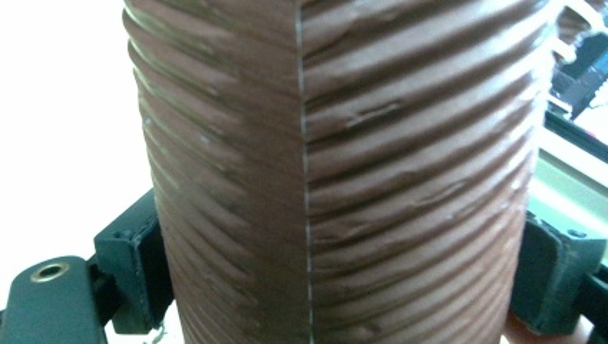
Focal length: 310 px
<question>How far away from the viewer does the point at (263, 285) sit? [centimeters]</question>
<answer>5.0 cm</answer>
<question>If I'm looking through this camera, how far away is the point at (455, 78)? [centimeters]</question>
<answer>4.1 cm</answer>
<question>Okay, how far behind the point at (245, 80) does the point at (541, 317) sit? [centimeters]</question>
<answer>3.0 cm</answer>
<question>Which sits in front relative to the camera, the point at (343, 161) or the point at (564, 273)?</question>
<answer>the point at (343, 161)</answer>
<question>How far is the point at (263, 285) from the point at (541, 317)? [centimeters]</question>
<answer>6.4 cm</answer>
<question>How far would I have to move to get from the point at (455, 78) to the point at (121, 293) in a straight line? [centimeters]</question>
<answer>7.6 cm</answer>
<question>Can you tell how far the point at (121, 293) is from the camera? [centimeters]</question>
<answer>6.7 cm</answer>
